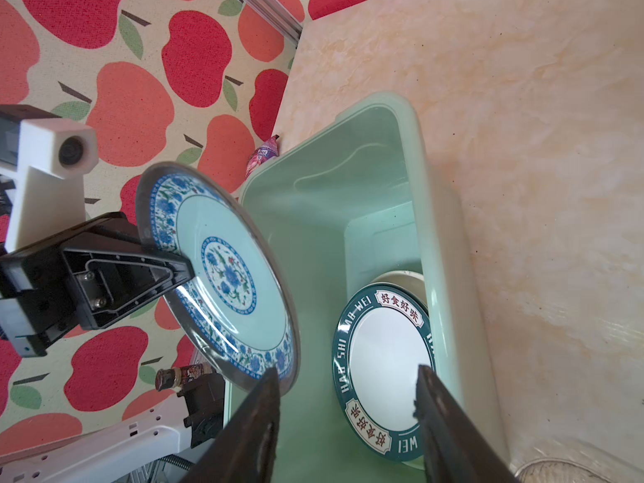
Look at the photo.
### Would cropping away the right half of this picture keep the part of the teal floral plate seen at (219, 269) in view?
yes

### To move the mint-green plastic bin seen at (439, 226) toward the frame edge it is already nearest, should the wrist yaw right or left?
left

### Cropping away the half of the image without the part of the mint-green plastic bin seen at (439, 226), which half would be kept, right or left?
right

